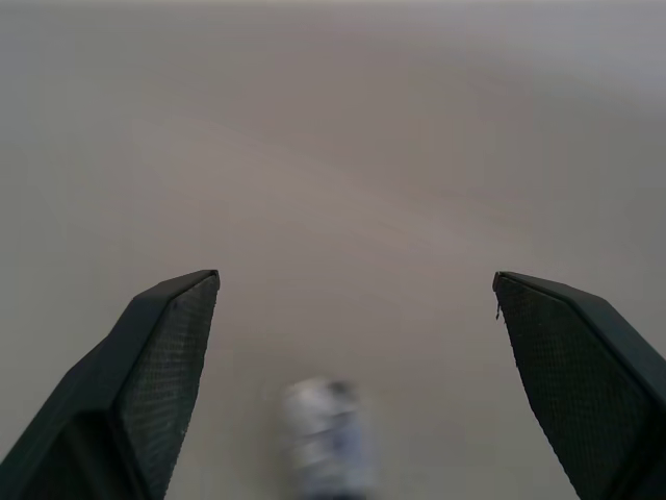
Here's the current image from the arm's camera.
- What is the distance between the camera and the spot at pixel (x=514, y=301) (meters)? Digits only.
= 0.09
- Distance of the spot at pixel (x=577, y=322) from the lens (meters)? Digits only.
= 0.07
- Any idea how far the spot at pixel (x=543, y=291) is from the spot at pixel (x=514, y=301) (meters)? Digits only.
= 0.01
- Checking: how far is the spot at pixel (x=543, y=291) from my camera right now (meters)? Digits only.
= 0.08
